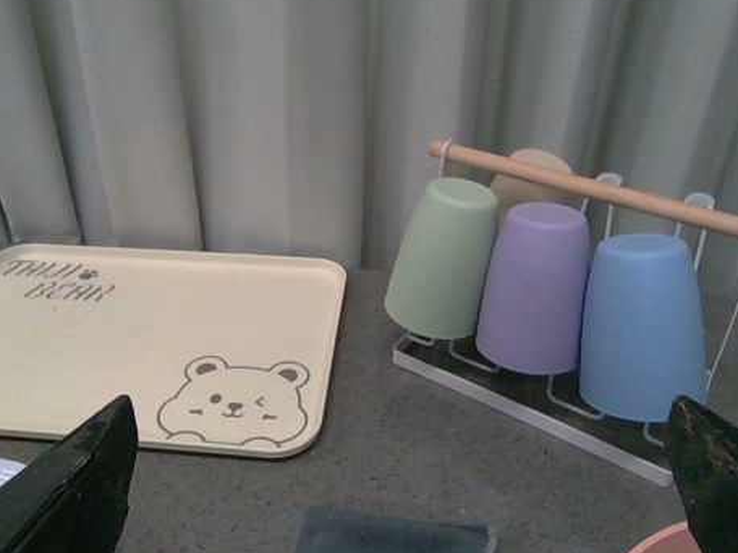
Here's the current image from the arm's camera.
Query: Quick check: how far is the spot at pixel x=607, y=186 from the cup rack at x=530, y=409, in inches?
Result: 6.9
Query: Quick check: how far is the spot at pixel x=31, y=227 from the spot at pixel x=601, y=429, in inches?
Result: 23.8
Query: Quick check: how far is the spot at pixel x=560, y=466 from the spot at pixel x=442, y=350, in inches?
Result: 5.4
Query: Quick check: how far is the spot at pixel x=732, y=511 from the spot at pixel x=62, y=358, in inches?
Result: 22.0
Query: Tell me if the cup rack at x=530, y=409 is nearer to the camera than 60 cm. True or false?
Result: True
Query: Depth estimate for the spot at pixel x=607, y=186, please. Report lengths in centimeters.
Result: 45.9
